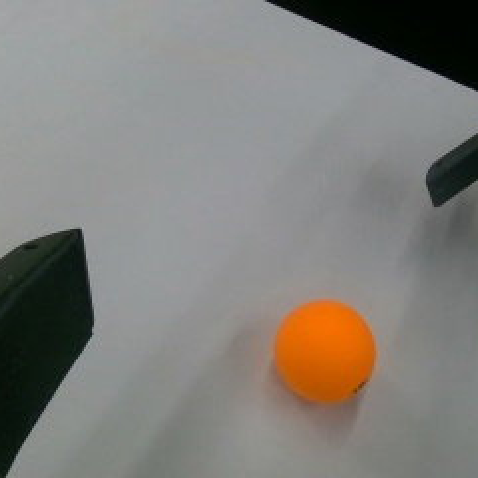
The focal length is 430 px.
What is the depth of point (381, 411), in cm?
18.4
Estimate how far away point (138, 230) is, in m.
0.217
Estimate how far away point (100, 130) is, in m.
0.257
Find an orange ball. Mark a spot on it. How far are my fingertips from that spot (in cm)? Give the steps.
Where the fingertips would meet: pixel (291, 246), depth ≈ 11.2 cm
Orange ball: pixel (325, 343), depth ≈ 15.8 cm
Ahead = object depth - fingertip depth = 15.8 - 11.2 = 4.6 cm
Right of the fingertips ≈ 1.7 cm
Down from the fingertips ≈ 3.6 cm
Distance = √(ahead² + right² + down²) = √(4.6² + 1.7² + 3.6²) = 6.1 cm
